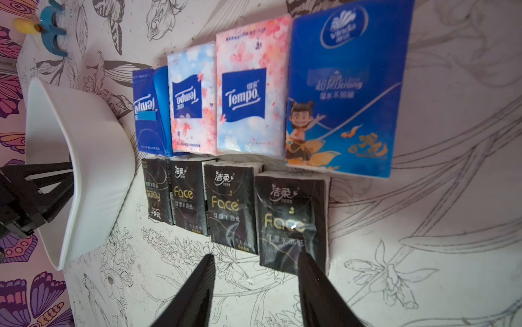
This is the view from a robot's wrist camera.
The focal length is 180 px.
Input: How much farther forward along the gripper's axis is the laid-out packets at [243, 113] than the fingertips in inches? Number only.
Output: 2.2
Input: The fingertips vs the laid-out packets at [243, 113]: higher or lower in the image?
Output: lower
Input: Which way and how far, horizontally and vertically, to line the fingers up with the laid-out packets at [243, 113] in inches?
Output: left by 0.4 and up by 2.4
